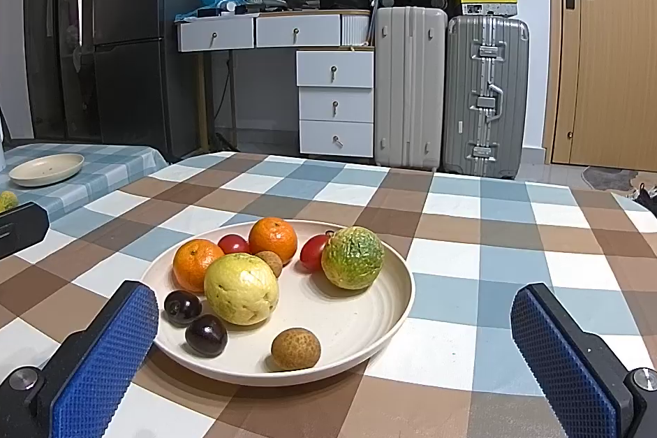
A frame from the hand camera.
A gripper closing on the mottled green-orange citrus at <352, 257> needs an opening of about 47 mm.
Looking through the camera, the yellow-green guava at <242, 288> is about 261 mm away.
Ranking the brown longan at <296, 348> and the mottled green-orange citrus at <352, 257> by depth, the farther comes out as the mottled green-orange citrus.
